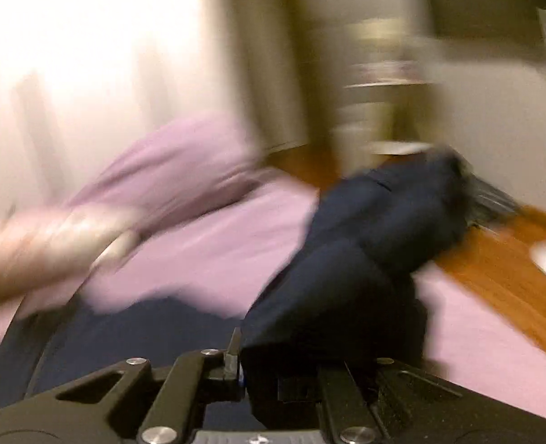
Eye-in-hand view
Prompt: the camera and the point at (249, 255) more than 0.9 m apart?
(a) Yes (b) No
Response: b

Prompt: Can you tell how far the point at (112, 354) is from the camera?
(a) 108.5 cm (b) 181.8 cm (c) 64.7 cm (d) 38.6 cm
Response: d

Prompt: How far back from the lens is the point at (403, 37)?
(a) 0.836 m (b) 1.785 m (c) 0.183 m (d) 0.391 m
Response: b

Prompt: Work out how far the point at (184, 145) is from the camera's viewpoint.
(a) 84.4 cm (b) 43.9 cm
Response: a

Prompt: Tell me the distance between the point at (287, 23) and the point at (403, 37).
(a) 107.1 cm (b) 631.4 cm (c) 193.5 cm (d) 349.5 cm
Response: c

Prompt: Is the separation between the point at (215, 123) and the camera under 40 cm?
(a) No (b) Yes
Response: a

